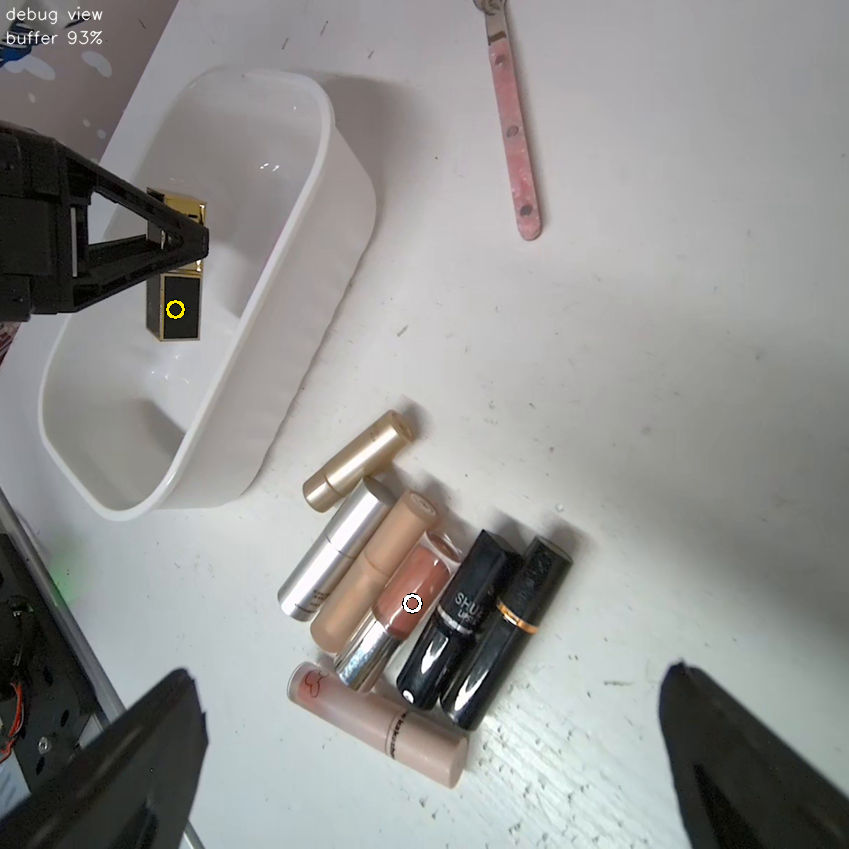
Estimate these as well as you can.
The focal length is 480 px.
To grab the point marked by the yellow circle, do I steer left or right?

Left.

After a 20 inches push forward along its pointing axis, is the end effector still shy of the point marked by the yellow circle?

Nope.

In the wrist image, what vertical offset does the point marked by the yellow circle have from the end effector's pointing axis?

0.8 inches up.

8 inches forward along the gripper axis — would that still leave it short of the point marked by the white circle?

Nope.

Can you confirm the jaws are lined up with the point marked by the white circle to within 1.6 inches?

Nope.

